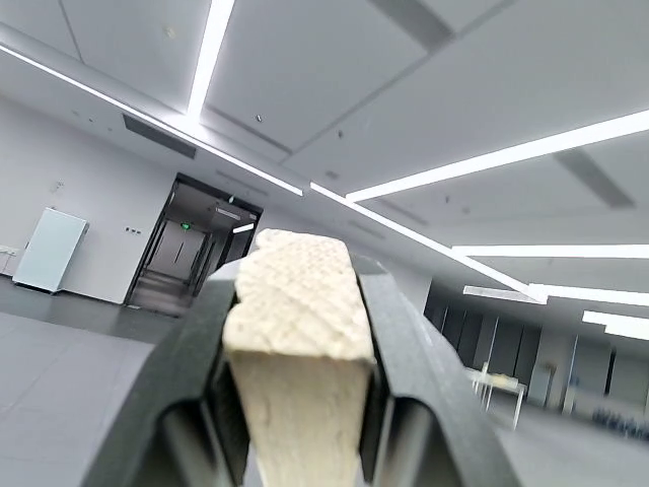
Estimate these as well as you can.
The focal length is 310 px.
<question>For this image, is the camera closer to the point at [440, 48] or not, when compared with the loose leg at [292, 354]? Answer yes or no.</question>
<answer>no</answer>
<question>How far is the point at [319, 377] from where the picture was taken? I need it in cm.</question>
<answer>6.0</answer>
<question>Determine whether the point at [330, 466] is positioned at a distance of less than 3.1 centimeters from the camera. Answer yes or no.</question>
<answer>no</answer>
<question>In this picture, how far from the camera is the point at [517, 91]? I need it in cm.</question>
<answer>174.2</answer>
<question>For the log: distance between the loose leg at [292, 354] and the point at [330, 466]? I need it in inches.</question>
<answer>1.3</answer>
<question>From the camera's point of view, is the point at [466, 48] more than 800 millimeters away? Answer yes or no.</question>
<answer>yes</answer>
